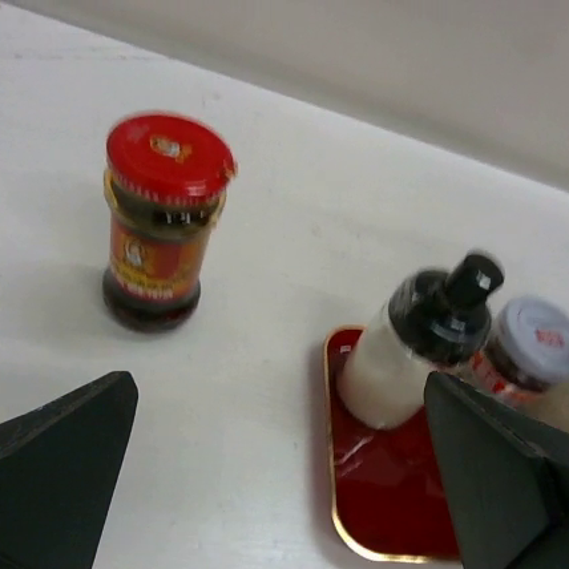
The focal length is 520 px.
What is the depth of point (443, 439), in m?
0.134
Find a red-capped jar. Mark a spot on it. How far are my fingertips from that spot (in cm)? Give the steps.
Where the fingertips would meet: at (278, 384), depth ~ 14.9 cm
Red-capped jar: at (161, 220), depth ~ 26.9 cm
Ahead = object depth - fingertip depth = 26.9 - 14.9 = 12.0 cm
Right of the fingertips ~ -6.4 cm
Down from the fingertips ~ -7.2 cm
Total distance = sqrt(ahead**2 + right**2 + down**2) = sqrt(12.0**2 + (-6.4)**2 + (-7.2)**2) = 15.4 cm
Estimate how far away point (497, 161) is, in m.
0.674
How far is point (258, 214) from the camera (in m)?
0.462
